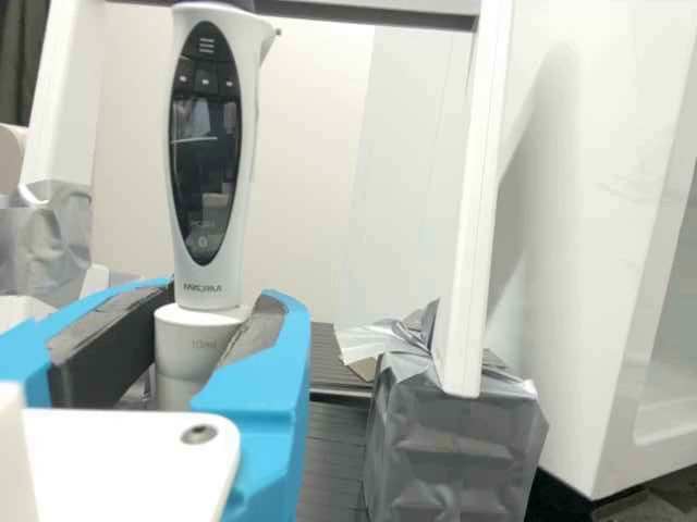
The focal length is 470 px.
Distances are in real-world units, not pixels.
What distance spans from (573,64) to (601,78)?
0.027 metres

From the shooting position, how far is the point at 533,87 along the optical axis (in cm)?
36.0

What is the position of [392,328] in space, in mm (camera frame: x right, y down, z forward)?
(31, 54, 371)

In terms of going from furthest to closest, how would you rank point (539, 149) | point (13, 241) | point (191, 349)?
point (539, 149), point (13, 241), point (191, 349)

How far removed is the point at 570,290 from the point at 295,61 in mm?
1065

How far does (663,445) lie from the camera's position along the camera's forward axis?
0.346m

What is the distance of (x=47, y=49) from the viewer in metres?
0.308

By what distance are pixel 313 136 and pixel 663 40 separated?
1.003m

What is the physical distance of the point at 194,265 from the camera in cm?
12.5

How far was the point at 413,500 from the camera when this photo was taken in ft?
0.968

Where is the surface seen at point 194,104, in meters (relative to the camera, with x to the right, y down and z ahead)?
(-0.038, -0.038, 0.116)

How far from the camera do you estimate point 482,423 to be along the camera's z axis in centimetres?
29.0

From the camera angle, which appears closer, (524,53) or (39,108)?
(39,108)

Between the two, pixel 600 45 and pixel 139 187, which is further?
pixel 139 187

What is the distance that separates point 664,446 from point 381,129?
393 mm

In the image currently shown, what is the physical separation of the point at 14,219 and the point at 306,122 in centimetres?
99.9

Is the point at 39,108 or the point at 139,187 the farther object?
the point at 139,187

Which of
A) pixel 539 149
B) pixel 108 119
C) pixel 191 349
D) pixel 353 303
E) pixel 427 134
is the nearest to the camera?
pixel 191 349

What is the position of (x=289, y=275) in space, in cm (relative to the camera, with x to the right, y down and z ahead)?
(-17.1, 4.0, 126.9)

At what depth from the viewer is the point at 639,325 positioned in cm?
29.7

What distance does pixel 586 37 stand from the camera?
12.74 inches

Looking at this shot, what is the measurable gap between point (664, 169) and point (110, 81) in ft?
4.198

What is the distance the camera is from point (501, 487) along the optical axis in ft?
0.979
